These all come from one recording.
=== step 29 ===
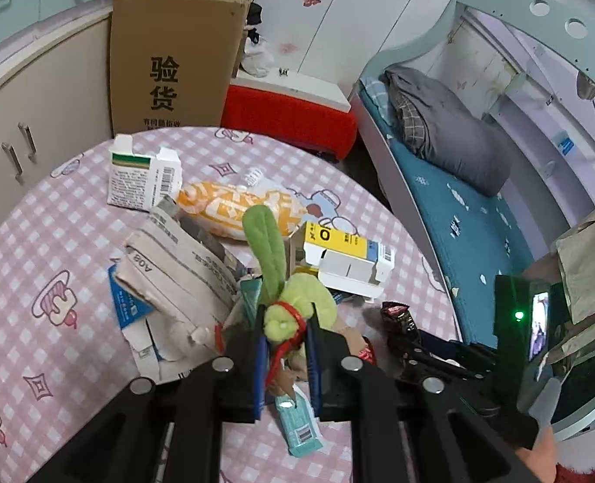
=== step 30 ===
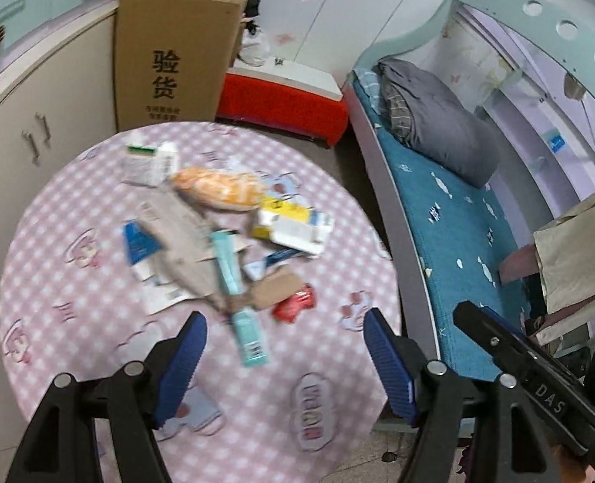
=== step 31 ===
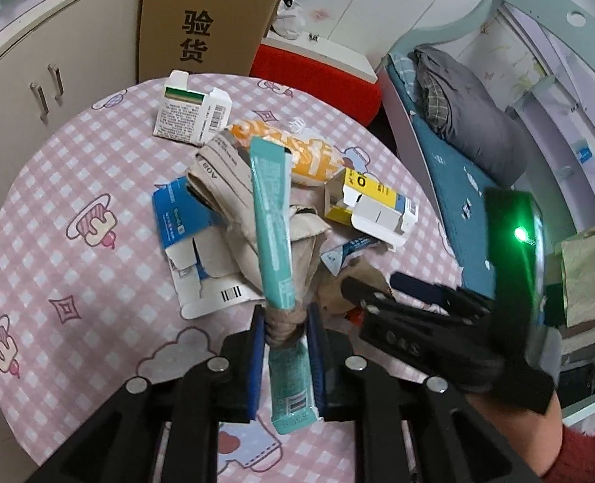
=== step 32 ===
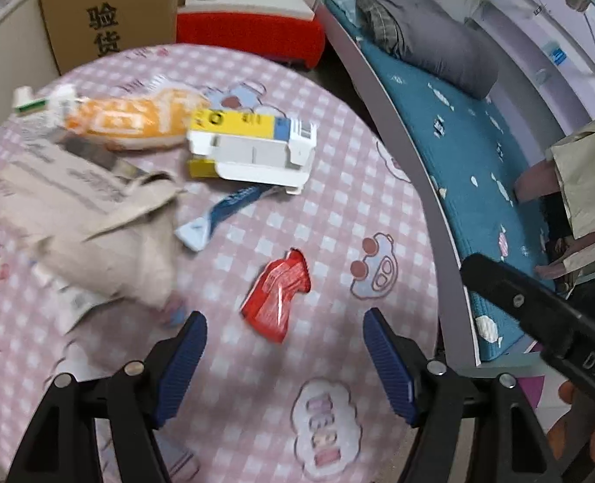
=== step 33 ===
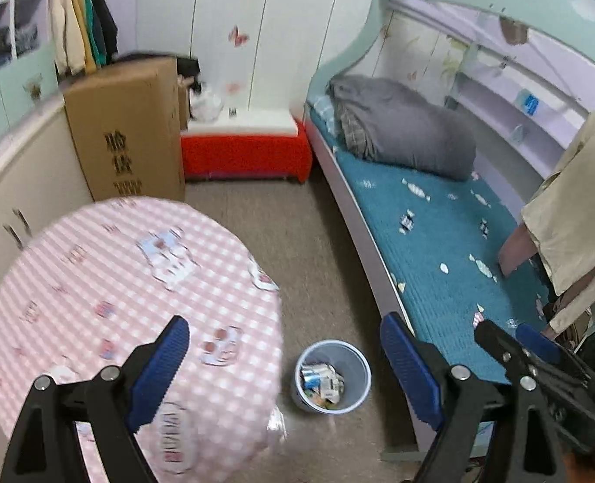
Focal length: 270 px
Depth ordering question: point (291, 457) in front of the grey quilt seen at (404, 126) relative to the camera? Yes
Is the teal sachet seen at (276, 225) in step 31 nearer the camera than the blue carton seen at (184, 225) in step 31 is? Yes
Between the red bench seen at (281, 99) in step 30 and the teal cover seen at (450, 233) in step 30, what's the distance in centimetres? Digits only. 108.5
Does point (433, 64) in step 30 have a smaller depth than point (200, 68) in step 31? No
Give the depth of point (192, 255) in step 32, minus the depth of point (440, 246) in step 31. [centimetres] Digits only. -15.4
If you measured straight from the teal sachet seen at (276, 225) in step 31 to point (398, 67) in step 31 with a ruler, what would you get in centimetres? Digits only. 167.2
